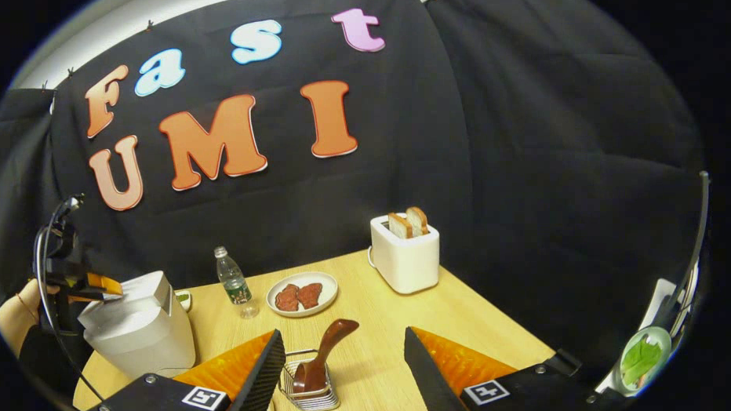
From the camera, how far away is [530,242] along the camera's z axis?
764 millimetres

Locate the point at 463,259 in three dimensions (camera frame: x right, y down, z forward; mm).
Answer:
(471, 279, 1110)

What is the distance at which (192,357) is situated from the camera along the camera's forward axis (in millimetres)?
336

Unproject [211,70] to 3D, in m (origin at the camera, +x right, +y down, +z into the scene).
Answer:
(-0.529, -0.566, 0.656)

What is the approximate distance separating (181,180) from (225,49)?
57.7cm

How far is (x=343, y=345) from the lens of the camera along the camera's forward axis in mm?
436

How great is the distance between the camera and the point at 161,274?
45.8 cm

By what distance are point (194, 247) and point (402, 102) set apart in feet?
3.31

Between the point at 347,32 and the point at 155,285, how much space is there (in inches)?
44.38

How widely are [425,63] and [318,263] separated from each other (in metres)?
0.99

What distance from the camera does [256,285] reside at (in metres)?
0.74

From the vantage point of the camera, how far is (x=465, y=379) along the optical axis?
2.93 inches

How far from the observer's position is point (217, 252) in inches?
20.27

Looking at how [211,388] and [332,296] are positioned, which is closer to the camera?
[211,388]

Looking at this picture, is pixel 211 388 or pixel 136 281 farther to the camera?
pixel 136 281

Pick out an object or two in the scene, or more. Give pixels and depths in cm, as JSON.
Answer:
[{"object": "wooden spoon", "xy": [325, 350], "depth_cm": 27.4}, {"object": "toaster", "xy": [405, 252], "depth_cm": 55.0}, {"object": "white rice cooker", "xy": [140, 325], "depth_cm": 25.2}, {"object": "chopstick holder", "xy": [307, 390], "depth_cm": 25.3}, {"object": "bottle", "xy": [233, 281], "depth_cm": 52.4}]

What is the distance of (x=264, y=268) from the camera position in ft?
2.88

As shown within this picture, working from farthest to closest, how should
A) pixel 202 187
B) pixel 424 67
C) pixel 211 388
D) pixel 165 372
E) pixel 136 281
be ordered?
pixel 424 67
pixel 202 187
pixel 136 281
pixel 165 372
pixel 211 388
